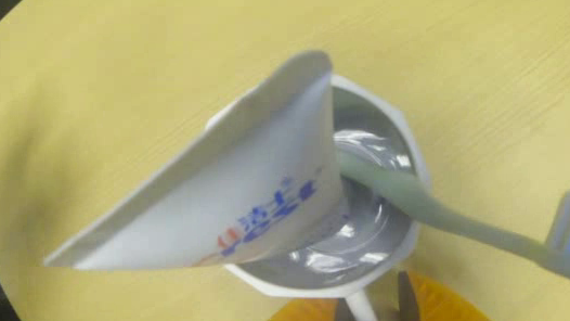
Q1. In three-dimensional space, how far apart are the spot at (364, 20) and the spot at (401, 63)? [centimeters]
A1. The spot at (364, 20) and the spot at (401, 63) sit about 5.1 centimeters from each other.

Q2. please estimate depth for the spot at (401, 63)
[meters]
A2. From the lens, the spot at (401, 63) is about 0.223 meters away.

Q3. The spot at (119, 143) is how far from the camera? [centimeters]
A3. The camera sees the spot at (119, 143) at a depth of 26.3 centimeters.

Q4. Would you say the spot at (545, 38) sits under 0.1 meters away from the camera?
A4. no

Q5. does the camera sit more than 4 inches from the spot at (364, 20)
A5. yes

